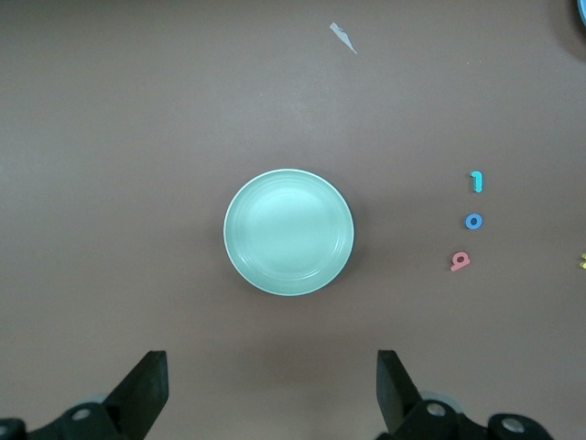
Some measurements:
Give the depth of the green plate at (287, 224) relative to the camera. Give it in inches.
roughly 22.0in

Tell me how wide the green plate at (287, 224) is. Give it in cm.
roughly 19.7cm

